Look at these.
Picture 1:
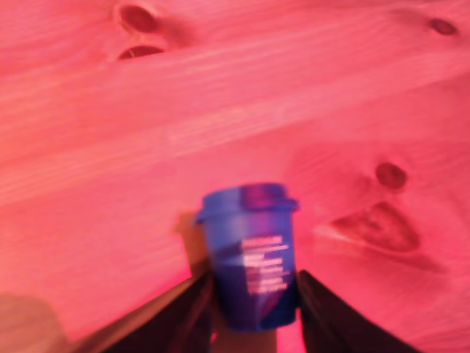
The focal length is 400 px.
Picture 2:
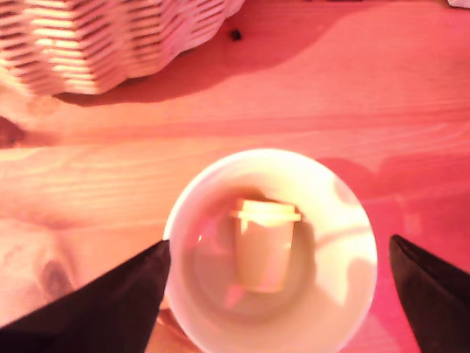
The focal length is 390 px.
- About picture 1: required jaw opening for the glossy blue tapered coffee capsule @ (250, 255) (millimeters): 27
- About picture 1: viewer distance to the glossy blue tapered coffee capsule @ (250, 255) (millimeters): 117
